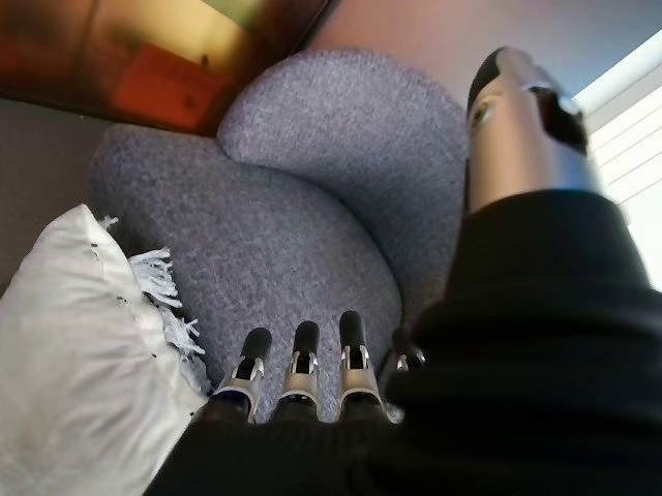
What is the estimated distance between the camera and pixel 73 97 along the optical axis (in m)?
0.896

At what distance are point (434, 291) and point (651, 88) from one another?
1.090 m

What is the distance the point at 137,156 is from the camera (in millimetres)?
464

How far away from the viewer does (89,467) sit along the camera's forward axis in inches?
11.82

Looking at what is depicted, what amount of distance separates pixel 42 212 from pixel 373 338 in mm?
785

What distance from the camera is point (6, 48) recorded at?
723mm

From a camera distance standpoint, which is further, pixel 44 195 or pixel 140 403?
pixel 44 195

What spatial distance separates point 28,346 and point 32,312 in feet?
0.114

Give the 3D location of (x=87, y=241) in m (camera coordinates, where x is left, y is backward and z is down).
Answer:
(0.286, -0.375, -0.016)

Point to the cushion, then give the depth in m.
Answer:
[71, 350], 0.326 m

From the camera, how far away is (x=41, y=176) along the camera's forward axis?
2.482ft

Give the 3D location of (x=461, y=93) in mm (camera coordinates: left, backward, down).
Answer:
(-368, -879, -447)

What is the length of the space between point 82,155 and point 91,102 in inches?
7.71

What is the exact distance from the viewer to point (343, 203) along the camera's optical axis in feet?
2.908

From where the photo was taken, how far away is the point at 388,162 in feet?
2.684

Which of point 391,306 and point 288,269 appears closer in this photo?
point 288,269

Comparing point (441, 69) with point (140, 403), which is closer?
point (140, 403)

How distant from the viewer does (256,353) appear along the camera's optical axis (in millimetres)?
130
